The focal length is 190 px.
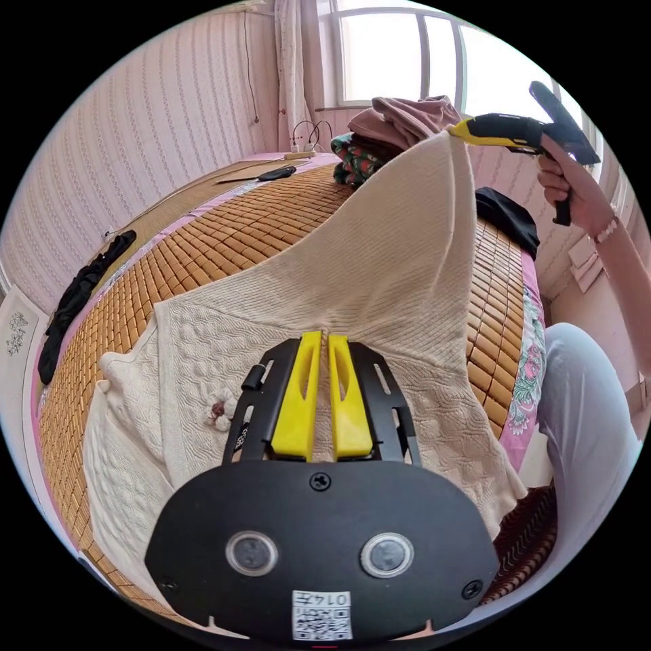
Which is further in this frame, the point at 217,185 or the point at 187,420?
the point at 217,185

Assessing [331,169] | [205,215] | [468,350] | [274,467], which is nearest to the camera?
[274,467]

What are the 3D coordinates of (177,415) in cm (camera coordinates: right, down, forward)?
(-17.6, 9.7, 16.8)

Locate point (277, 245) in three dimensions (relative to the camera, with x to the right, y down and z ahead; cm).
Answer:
(-10.0, -17.0, 34.5)

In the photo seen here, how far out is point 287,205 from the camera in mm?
451

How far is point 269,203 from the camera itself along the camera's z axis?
472mm

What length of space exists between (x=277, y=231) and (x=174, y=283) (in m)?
0.245

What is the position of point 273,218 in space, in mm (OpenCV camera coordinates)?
(-137, -281, 413)

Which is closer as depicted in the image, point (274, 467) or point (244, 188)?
point (274, 467)

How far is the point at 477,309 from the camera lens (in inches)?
9.62

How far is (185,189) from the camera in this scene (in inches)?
33.65

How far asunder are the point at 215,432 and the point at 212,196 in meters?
0.918

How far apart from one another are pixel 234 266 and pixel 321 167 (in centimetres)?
75.9

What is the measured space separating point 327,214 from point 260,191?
1.190 feet

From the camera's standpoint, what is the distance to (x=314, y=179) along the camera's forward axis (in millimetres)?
580

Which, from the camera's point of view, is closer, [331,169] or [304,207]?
[304,207]

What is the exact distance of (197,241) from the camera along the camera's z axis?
392mm

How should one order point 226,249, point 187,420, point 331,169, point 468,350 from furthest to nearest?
1. point 331,169
2. point 226,249
3. point 468,350
4. point 187,420

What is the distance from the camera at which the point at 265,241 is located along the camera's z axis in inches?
14.04

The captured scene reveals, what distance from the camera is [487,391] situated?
0.591 ft

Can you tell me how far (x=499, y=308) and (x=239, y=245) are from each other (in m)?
0.513

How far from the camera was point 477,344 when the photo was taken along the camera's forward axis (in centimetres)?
21.4

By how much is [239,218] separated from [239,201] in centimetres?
17.9
